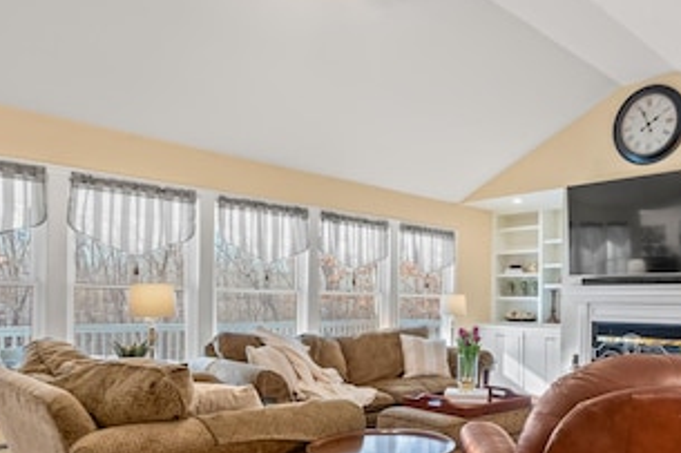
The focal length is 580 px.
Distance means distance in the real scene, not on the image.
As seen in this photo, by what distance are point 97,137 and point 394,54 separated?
7.76 feet

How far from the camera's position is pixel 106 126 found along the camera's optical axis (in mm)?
5147

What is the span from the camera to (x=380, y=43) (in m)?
4.81

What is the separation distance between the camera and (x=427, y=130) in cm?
595

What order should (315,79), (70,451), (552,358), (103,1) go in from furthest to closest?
(552,358) → (315,79) → (103,1) → (70,451)

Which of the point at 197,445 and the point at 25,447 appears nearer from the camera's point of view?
the point at 197,445

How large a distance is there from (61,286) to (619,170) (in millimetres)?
5087

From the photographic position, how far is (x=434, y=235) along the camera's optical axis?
7.22 metres

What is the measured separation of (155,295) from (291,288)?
5.60ft

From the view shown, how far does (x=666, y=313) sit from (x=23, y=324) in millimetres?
5331

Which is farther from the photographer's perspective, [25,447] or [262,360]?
[262,360]

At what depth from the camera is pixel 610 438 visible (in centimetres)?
149

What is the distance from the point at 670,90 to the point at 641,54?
2.03 ft

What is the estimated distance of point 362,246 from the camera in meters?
6.55

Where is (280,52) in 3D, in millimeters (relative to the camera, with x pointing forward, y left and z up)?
(4754, 369, 1235)

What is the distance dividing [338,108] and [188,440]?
12.1 feet

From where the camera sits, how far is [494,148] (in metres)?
6.48

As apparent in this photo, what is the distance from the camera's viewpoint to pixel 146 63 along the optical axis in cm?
465

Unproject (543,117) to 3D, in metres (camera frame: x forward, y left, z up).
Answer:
(6.13, -2.18, 1.15)

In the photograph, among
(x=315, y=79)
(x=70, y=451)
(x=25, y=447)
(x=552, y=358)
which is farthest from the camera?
(x=552, y=358)

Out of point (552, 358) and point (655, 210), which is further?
point (552, 358)

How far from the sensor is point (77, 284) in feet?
16.5

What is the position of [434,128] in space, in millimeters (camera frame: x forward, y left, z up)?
(5943, -980, 945)
